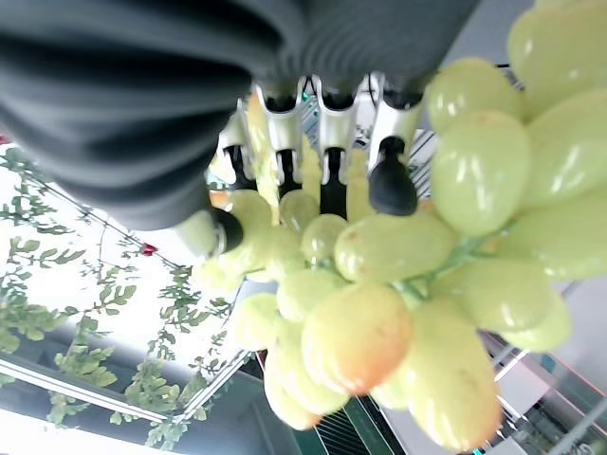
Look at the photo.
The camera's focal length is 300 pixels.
depth reading for the point at (x=402, y=331): 6.9 cm.
farther of the point at (x=341, y=208) and the point at (x=469, y=252): The point at (x=341, y=208).
depth at the point at (x=239, y=77): 6.6 cm.
